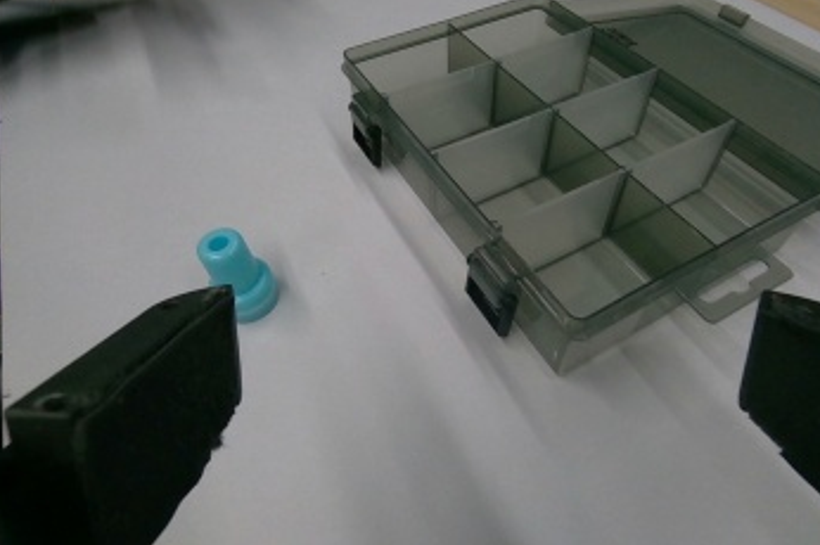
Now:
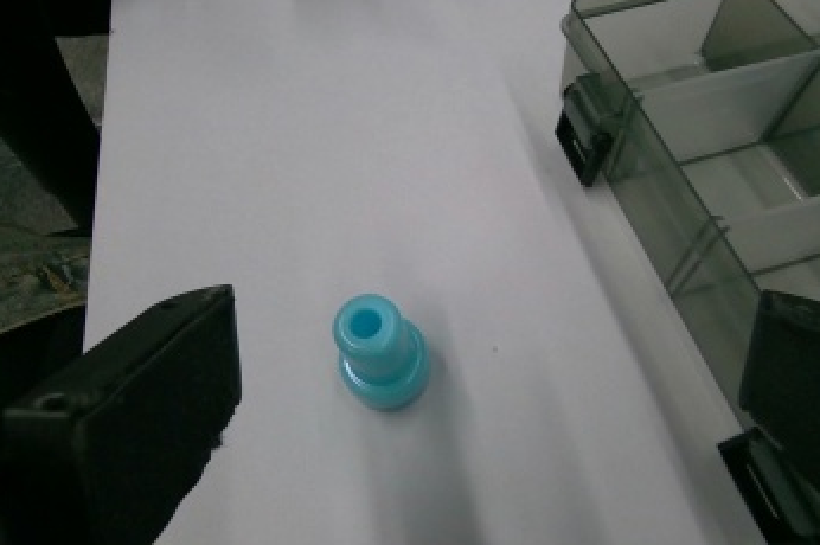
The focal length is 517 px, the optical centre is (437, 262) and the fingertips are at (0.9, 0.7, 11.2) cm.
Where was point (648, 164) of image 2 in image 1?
[406, 144]
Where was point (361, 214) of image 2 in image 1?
[222, 209]
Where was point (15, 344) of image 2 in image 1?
out of view
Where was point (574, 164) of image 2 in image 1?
[368, 155]
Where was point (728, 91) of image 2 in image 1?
[448, 90]
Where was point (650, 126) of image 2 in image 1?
[398, 118]
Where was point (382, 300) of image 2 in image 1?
[230, 230]
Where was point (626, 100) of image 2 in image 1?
[381, 103]
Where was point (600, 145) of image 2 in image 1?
[374, 134]
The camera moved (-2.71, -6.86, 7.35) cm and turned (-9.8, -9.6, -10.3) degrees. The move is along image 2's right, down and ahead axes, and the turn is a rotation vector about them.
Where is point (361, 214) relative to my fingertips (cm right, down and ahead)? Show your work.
Match in image 1: (222, 209)
Lens distortion: small
Corrected for the turn = (222, 209) rotated by (9.8, 9.6, 10.3) degrees = (332, 93)
Shift in y = 93 - 214 = -121 px
Pixels from centre = 93 - 262 = -169 px
Depth = (focal length * move down - pixels from centre * move ahead) / shift = (517 * (-6.86) - (-169) * 7.35) / (-121) = (-3546.62 - (-1242.15)) / (-121) = -2304.47 / (-121) = 19.0 cm
Right of the camera = (x - centre x) * depth / focal length = (361 - 437) * 19.0 / 517 = -2.8 cm
Down from the camera = (y - centre y) * depth / focal length = (214 - 262) * 19.0 / 517 = -1.8 cm
From the fingertips = (right, down, depth) - fingertips = (-2.8, -1.8, 19.0) - (0.9, 0.7, 11.2) = (-3.7, -2.5, 7.8) cm
Between the fingers? no
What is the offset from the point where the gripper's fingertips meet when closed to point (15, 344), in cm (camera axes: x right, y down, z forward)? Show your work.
Match in image 1: out of view, so can't triangulate
Estimated depth ~ 25.7 cm
Right of the camera ~ -21.2 cm
Down from the camera ~ 4.1 cm
From the fingertips = (right, down, depth) - fingertips = (-21.2, 4.1, 25.7) - (0.9, 0.7, 11.2) = (-22.1, 3.4, 14.5) cm
Between the fingers? no
